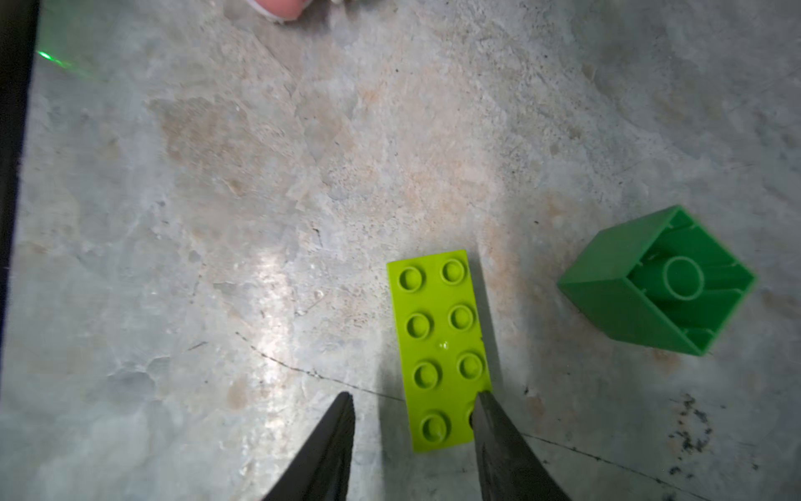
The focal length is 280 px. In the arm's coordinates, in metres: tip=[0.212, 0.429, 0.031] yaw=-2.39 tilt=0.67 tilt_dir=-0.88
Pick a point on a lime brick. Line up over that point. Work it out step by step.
Lime brick: at (440, 347)
Spot straight below the gripper: (409, 403)
Gap right in the picture ≈ 0.011 m
Gap up in the picture ≈ 0.018 m
Picture right, in the arm's axes = (cos(yaw), sin(yaw)) = (cos(-2.39), sin(-2.39)) = (-0.731, -0.683)
Picture up, in the arm's axes = (-sin(yaw), cos(yaw)) = (0.683, -0.731)
Move = gap right · picture right + gap up · picture up = 0.011 · (-0.731, -0.683) + 0.018 · (0.683, -0.731) = (0.004, -0.021) m
New position = tip + move = (0.212, 0.429) + (0.004, -0.021) = (0.216, 0.408) m
Distance to move = √(0.004² + (-0.021)²) = 0.021 m
Lined up before the move (within 0.02 m)? 0.021 ≥ 0.02, so no
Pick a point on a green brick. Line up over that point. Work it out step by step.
Green brick: at (650, 282)
Spot straight below the gripper: (409, 403)
Gap right in the picture ≈ 0.081 m
Gap up in the picture ≈ 0.040 m
Picture right, in the arm's axes = (cos(yaw), sin(yaw)) = (cos(-2.39), sin(-2.39)) = (-0.731, -0.683)
Picture up, in the arm's axes = (-sin(yaw), cos(yaw)) = (0.683, -0.731)
Move = gap right · picture right + gap up · picture up = 0.081 · (-0.731, -0.683) + 0.040 · (0.683, -0.731) = (-0.032, -0.085) m
New position = tip + move = (0.212, 0.429) + (-0.032, -0.085) = (0.180, 0.344) m
Distance to move = √((-0.032)² + (-0.085)²) = 0.091 m
Lined up before the move (within 0.02 m)? 0.091 ≥ 0.02, so no
